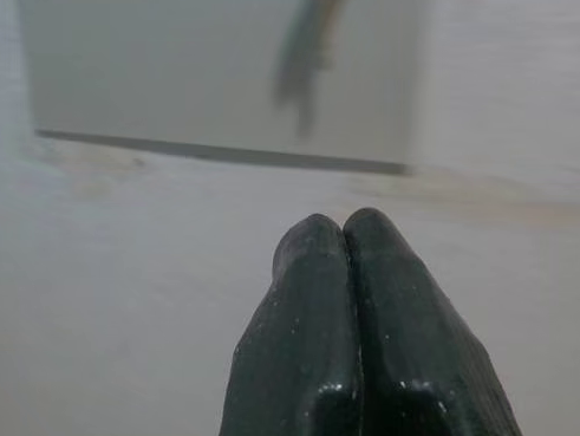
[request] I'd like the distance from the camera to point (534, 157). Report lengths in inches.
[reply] Maybe 10.8 inches.
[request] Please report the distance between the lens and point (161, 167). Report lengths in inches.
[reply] It's roughly 13.2 inches from the lens.
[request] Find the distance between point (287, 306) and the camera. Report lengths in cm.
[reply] Roughly 6.7 centimetres.
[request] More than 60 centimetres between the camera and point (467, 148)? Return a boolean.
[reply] False
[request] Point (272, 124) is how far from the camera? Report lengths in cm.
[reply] Somewhere near 30.0 centimetres.
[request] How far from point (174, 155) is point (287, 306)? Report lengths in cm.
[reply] About 27.9 centimetres apart.
